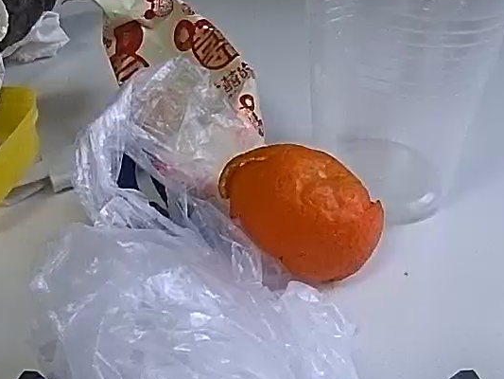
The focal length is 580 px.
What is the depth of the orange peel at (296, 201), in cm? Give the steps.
True span ≈ 4.4 cm
Opposite edges: (247, 152), (363, 268)
Span in the image = sqrt((363 - 247)^2 + (268 - 152)^2) = 164 px
Distance from the camera = focal length * true span / span in the image = 580 * 4.4 / 164 = 15.6 cm
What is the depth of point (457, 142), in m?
0.176
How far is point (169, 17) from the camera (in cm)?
20.2
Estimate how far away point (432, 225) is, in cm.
18.7
